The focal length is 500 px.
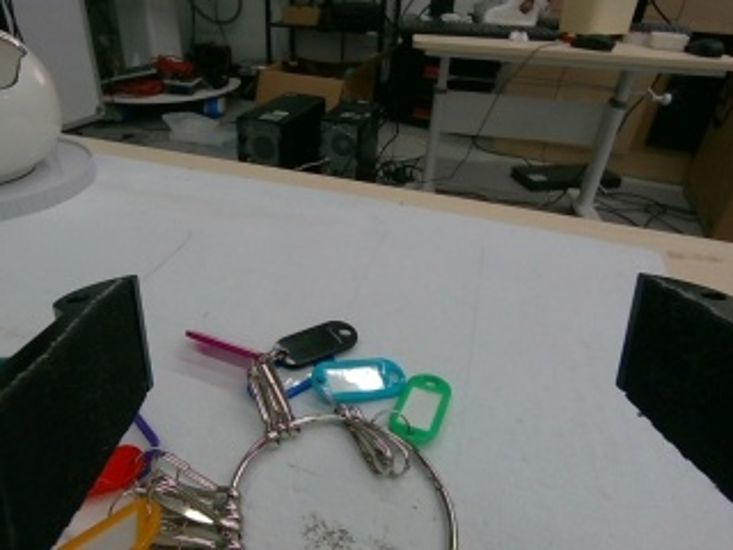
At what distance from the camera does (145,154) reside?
52.9 cm

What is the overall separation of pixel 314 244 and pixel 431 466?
0.624 feet

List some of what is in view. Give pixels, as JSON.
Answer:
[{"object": "key ring", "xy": [337, 482]}]

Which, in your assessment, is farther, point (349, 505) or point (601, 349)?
point (601, 349)

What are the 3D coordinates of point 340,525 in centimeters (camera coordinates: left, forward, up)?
(1.0, 18.2, -9.2)

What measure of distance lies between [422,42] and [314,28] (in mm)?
1718

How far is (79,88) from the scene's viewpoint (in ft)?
6.93

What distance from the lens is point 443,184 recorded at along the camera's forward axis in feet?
7.00

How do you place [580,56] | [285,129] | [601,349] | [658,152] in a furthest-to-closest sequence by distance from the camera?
[658,152] → [285,129] → [580,56] → [601,349]

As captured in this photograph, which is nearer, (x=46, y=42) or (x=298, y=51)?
(x=46, y=42)

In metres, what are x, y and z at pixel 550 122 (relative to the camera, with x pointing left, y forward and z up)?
(-0.805, 2.246, 0.671)

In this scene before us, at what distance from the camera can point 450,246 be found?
1.193ft

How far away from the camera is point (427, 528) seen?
7.29 inches

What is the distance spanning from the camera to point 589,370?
0.873 feet

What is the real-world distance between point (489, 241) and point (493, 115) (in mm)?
2111

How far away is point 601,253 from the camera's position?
37.1 centimetres

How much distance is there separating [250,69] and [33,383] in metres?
3.23

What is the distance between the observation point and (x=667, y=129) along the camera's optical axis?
2290mm
